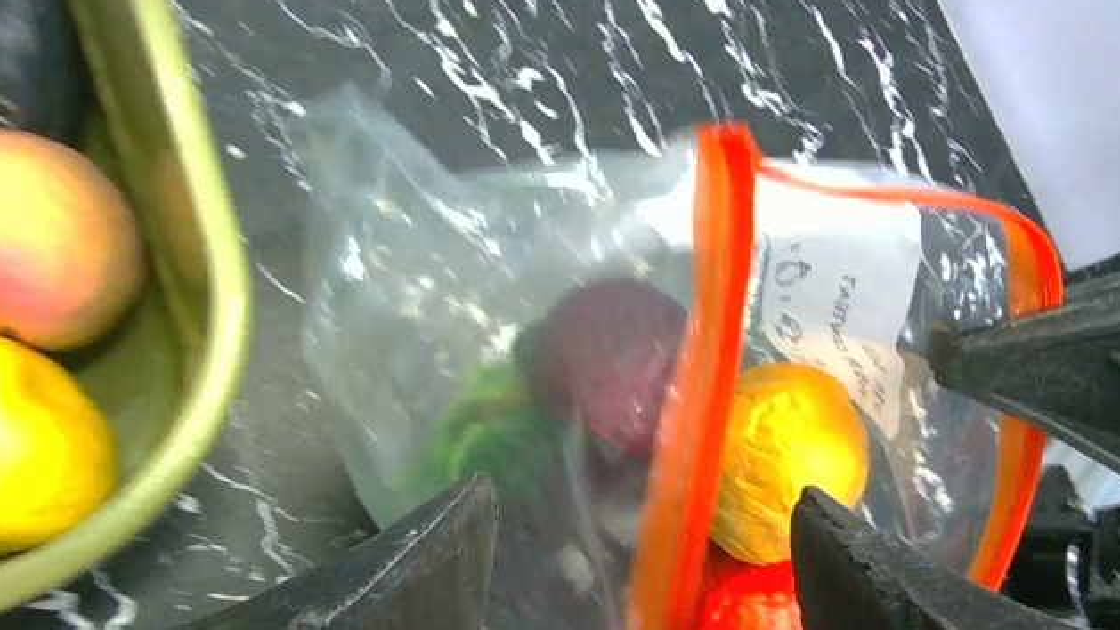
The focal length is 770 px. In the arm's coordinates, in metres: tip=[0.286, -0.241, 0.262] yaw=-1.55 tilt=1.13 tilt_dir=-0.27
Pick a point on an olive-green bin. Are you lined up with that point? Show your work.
Olive-green bin: pixel (161, 374)
Spot straight below the gripper: (369, 518)
Offset right in the picture ≈ -0.089 m
Offset up in the picture ≈ 0.055 m
Picture right, in the arm's axes = (cos(yaw), sin(yaw)) = (cos(-1.55), sin(-1.55)) = (0.021, -1.000)
Picture up, in the arm's axes = (-sin(yaw), cos(yaw)) = (1.000, 0.021)
Move = offset right · picture right + offset up · picture up = -0.089 · (0.021, -1.000) + 0.055 · (1.000, 0.021) = (0.053, 0.090) m
Target = tip + move = (0.286, -0.241) + (0.053, 0.090) = (0.339, -0.151) m
Distance to move = √(0.053² + 0.090²) = 0.104 m
Lined up (within 0.02 m)? 0.104 ≥ 0.02, so no
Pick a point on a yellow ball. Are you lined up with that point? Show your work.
Yellow ball: pixel (796, 440)
Spot straight below the gripper: (369, 518)
Offset right in the picture ≈ 0.062 m
Offset up in the picture ≈ 0.018 m
Picture right, in the arm's axes = (cos(yaw), sin(yaw)) = (cos(-1.55), sin(-1.55)) = (0.021, -1.000)
Picture up, in the arm's axes = (-sin(yaw), cos(yaw)) = (1.000, 0.021)
Move = offset right · picture right + offset up · picture up = 0.062 · (0.021, -1.000) + 0.018 · (1.000, 0.021) = (0.019, -0.062) m
Target = tip + move = (0.286, -0.241) + (0.019, -0.062) = (0.305, -0.303) m
Distance to move = √(0.019² + (-0.062)²) = 0.065 m
Lined up (within 0.02 m)? 0.065 ≥ 0.02, so no
